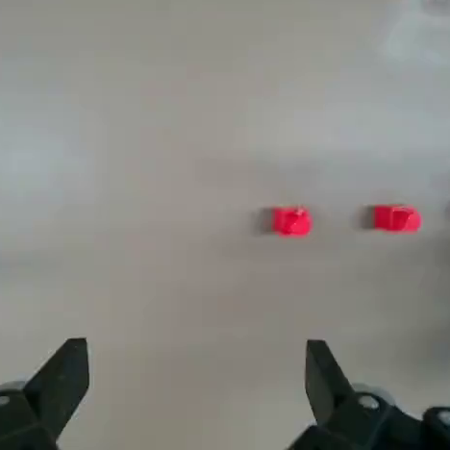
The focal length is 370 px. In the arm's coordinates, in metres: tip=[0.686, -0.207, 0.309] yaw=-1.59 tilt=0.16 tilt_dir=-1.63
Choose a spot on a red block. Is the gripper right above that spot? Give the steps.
Red block: at (393, 218)
Where the gripper would land: (176, 232)
Error right in the image ~ 0.267 m
Error up in the image ~ 0.016 m
Image right, in the arm's axes = (cos(yaw), sin(yaw)) = (cos(-1.59), sin(-1.59)) = (-0.019, -1.000)
Image up, in the arm's axes = (-sin(yaw), cos(yaw)) = (1.000, -0.019)
Move = error right * image right + error up * image up = 0.267 * (-0.019, -1.000) + 0.016 * (1.000, -0.019) = (0.011, -0.267) m
Goal = tip + move = (0.686, -0.207) + (0.011, -0.267) = (0.697, -0.474) m
Length of the move = sqrt(0.011**2 + (-0.267)**2) = 0.267 m
Lined up (within 0.02 m)? 0.267 >= 0.02, so no
